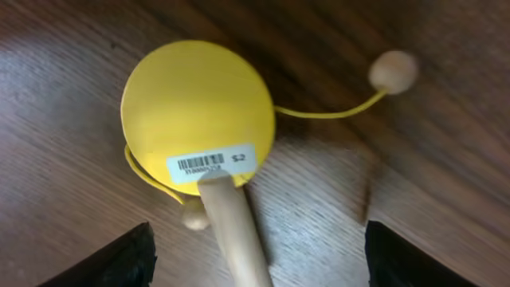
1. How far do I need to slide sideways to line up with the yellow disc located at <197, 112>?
Left by 1.7cm
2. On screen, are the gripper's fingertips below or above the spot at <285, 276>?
Above
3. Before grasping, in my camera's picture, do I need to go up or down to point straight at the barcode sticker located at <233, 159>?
Up
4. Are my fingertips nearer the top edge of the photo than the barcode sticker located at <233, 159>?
No
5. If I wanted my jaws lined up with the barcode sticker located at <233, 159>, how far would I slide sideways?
Left by 0.6cm
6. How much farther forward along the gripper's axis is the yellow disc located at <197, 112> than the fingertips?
About 0.7cm
